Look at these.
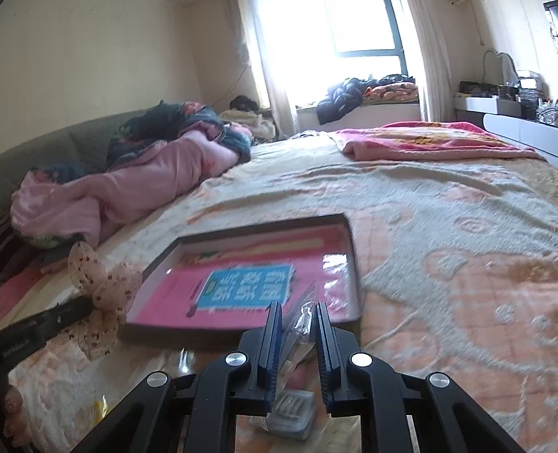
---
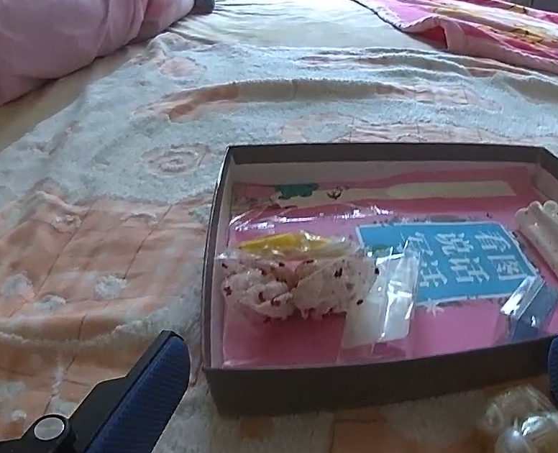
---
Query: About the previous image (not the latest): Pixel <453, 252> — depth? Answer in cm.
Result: Close to 28.2 centimetres.
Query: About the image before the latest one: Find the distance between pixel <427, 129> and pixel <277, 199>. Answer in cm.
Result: Close to 117.7 centimetres.
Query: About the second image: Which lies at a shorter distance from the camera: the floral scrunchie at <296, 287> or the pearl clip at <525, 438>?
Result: The pearl clip is nearer the lens.
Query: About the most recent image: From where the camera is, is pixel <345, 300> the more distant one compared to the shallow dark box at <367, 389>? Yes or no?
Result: yes
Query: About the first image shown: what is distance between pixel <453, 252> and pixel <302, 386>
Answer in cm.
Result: Roughly 25.6 centimetres in a straight line.
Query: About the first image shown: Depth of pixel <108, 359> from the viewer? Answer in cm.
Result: Depth: 23.4 centimetres.
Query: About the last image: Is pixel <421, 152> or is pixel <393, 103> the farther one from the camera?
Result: Pixel <393, 103>, it's more distant.
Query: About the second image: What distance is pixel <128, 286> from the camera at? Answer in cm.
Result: Looks like 29.1 centimetres.
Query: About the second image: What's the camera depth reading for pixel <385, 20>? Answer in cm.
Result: About 100.6 centimetres from the camera.
